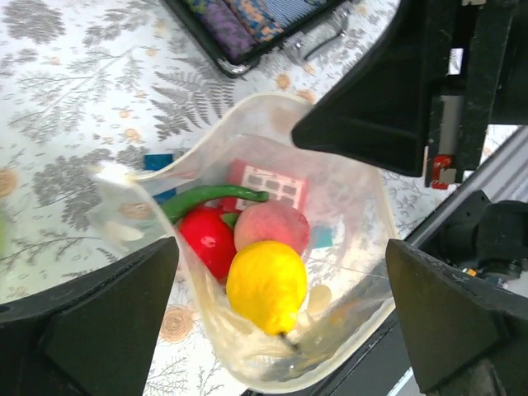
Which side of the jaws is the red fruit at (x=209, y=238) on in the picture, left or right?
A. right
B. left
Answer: B. left
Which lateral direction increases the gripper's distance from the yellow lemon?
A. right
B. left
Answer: A. right
